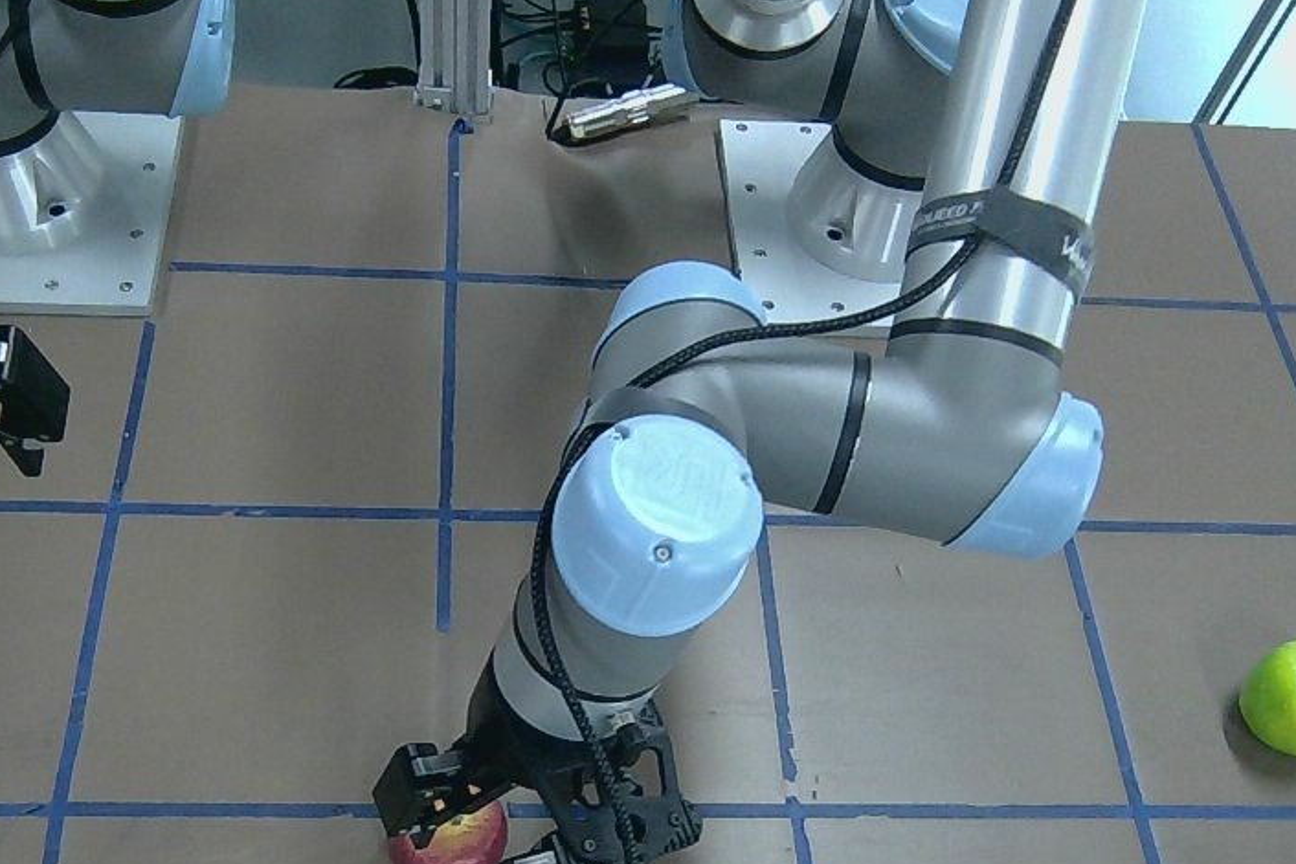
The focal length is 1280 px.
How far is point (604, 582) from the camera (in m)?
0.485
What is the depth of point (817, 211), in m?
1.088
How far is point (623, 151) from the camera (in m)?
1.169
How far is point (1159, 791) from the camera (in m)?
0.882
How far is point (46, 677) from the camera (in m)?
0.889
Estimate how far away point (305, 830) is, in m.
0.842
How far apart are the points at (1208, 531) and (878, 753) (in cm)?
34.2
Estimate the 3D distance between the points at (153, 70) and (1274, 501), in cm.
91.8
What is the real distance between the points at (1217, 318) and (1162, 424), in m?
0.140
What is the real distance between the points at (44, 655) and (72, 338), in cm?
29.3
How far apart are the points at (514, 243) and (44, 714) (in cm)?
55.9
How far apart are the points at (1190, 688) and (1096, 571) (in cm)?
11.0
